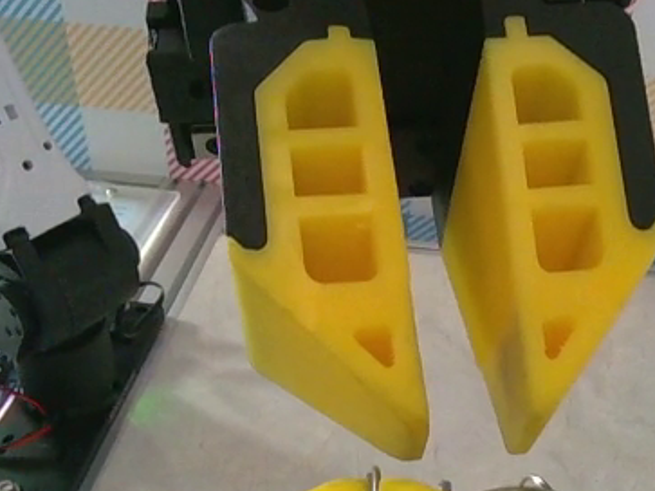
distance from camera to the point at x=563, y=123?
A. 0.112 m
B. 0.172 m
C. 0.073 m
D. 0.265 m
A
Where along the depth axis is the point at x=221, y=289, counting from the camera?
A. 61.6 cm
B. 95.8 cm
A
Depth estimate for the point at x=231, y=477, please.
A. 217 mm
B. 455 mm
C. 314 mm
B
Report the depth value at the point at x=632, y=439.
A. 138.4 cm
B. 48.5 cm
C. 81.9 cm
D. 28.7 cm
B
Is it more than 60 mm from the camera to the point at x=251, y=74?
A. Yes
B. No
A
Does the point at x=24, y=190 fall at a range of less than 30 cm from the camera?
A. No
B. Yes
A
